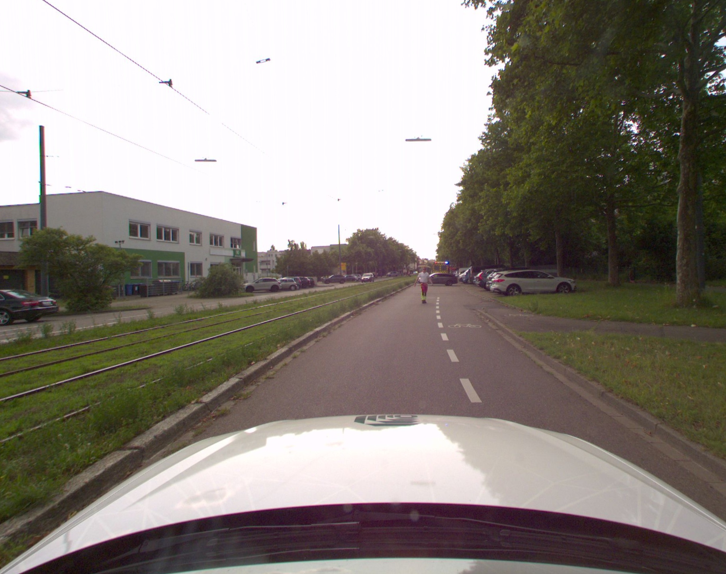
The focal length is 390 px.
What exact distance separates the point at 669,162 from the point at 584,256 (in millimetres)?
35365

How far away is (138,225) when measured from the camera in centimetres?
3904

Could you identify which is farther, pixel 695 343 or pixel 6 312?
pixel 6 312

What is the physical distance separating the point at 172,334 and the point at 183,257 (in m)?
38.2

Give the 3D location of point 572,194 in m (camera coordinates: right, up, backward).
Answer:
(12.22, 5.31, -21.70)

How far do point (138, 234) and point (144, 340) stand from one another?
34.1 metres

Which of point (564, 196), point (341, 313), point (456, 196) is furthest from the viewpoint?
point (456, 196)

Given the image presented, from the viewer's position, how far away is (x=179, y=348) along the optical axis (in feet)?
28.8

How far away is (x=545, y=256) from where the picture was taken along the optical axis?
56.2 meters

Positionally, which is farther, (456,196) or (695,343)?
(456,196)

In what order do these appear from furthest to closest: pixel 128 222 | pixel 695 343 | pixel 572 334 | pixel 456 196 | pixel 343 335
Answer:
pixel 456 196, pixel 128 222, pixel 343 335, pixel 572 334, pixel 695 343

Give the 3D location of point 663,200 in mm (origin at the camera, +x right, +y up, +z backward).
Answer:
(15172, 4314, -18583)

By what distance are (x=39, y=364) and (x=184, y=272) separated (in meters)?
40.4

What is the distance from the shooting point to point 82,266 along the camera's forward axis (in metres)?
21.7

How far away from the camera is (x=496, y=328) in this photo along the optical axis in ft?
32.4

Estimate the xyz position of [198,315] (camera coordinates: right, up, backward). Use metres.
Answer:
(-6.32, -1.05, -15.28)

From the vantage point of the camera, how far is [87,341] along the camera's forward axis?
10.4m

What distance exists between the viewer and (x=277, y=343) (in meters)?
7.99

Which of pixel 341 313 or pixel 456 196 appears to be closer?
pixel 341 313

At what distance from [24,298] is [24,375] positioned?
41.0 ft

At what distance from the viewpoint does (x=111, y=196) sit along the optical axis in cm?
3556

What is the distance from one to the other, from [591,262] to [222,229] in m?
47.5

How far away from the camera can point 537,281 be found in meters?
20.8
